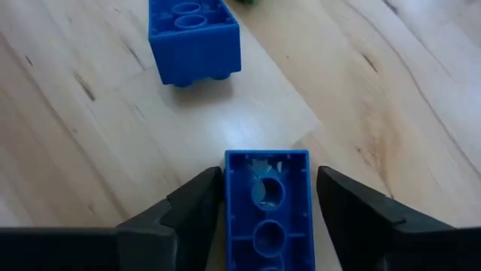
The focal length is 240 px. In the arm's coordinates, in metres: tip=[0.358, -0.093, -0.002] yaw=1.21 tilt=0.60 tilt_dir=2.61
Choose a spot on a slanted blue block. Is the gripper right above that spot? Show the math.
Slanted blue block: at (267, 180)
Spot straight below the gripper: (268, 178)
Offset right in the image ≈ -0.003 m
Offset up in the image ≈ -0.002 m
Image right, in the arm's axes = (cos(yaw), sin(yaw)) = (cos(1.21), sin(1.21)) = (0.353, 0.936)
Image up, in the arm's axes = (-sin(yaw), cos(yaw)) = (-0.936, 0.353)
Move = offset right · image right + offset up · image up = -0.003 · (0.353, 0.936) + (-0.002) · (-0.936, 0.353) = (0.001, -0.004) m
New position = tip + move = (0.358, -0.093) + (0.001, -0.004) = (0.359, -0.097) m
Length of the move = √(0.001² + (-0.004)²) = 0.004 m
Lined up (within 0.02 m)? 0.004 < 0.02, so yes
